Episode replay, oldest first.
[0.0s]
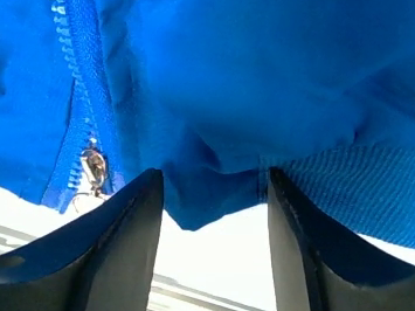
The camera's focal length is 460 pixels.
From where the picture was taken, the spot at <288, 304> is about 0.10m away.
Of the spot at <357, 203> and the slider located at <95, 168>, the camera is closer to the spot at <357, 203>.
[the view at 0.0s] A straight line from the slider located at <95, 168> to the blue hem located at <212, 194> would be 0.04m long.
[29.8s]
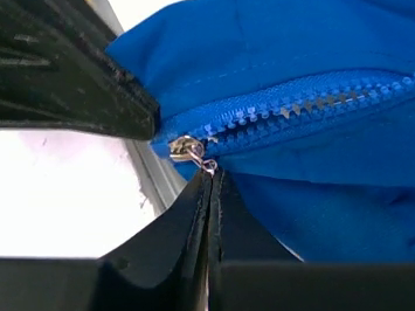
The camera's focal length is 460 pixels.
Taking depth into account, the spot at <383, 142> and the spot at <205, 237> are 0.08m apart.
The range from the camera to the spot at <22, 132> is 0.40m.
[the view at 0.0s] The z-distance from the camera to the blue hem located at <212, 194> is 0.15m.
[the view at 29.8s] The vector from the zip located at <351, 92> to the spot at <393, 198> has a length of 0.07m.
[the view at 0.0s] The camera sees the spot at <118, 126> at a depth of 0.14m.
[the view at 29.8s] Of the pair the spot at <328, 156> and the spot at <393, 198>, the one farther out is the spot at <393, 198>.
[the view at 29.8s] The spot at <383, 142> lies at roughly 0.14m from the camera.
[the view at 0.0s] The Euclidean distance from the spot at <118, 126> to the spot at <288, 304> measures 0.08m.
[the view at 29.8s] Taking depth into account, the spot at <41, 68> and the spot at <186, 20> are 0.05m apart.
